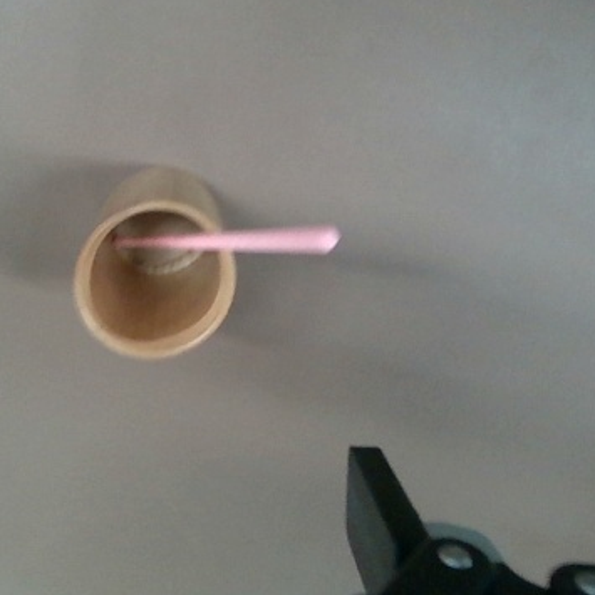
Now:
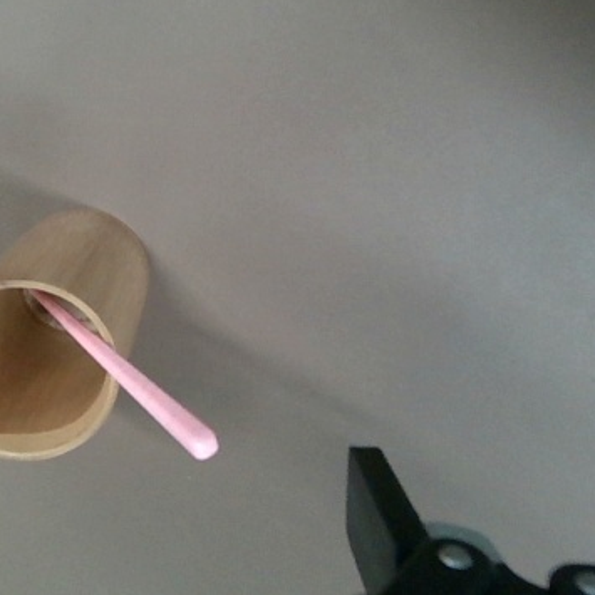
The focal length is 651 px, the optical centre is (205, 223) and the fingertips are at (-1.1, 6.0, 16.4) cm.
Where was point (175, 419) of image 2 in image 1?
[299, 233]
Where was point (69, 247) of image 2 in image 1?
[155, 184]
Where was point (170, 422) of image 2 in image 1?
[295, 240]
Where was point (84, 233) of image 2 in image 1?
[160, 177]
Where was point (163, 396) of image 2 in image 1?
[283, 230]
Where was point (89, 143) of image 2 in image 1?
[136, 110]
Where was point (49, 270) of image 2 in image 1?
[152, 194]
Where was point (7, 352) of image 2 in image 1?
[127, 296]
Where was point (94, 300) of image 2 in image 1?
[194, 205]
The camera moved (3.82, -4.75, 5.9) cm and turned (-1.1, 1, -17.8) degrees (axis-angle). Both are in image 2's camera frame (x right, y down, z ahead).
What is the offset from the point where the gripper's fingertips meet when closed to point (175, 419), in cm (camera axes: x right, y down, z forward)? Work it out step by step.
Same point in image 1: (299, 233)
Lens distortion: small
Without the rotation = (299, 233) rotated by (1.1, -1, 17.8) degrees = (282, 247)
Shift in y = 247 - 419 = -172 px
Pixels from centre = 247 - 223 = 24 px
Depth = (focal length * move down - pixels from centre * move ahead) / shift = (651 * (-4.75) - 24 * 5.9) / (-172) = (-3092.25 - 141.6) / (-172) = -3233.85 / (-172) = 18.8 cm
Right of the camera = (x - centre x) * depth / focal length = (175 - 205) * 18.8 / 651 = -0.9 cm
Down from the camera = (y - centre y) * depth / focal length = (419 - 223) * 18.8 / 651 = 5.7 cm
From the fingertips = (right, down, depth) - fingertips = (-0.9, 5.7, 18.8) - (-1.1, 6.0, 16.4) = (0.2, -0.3, 2.4) cm
Would the fingertips close on that exact spot? no
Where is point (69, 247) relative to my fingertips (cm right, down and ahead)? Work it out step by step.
Same point in image 1: (155, 184)
Lens distortion: small
Without the rotation = (155, 184) rotated by (1.1, -1, 17.8) degrees = (160, 156)
Shift in x = 160 - 69 = 91 px
Pixels from centre = 160 - 205 = -45 px
Depth = (focal length * move right - pixels from centre * move ahead) / shift = (651 * 3.82 - (-45) * 5.9) / 91 = (2486.82 - (-265.5)) / 91 = 2752.32 / 91 = 30.2 cm
Right of the camera = (x - centre x) * depth / focal length = (69 - 205) * 30.2 / 651 = -6.3 cm
Down from the camera = (y - centre y) * depth / focal length = (247 - 223) * 30.2 / 651 = 1.1 cm
From the fingertips = (right, down, depth) - fingertips = (-6.3, 1.1, 30.2) - (-1.1, 6.0, 16.4) = (-5.2, -4.9, 13.8) cm
Would the fingertips close on that exact spot? no
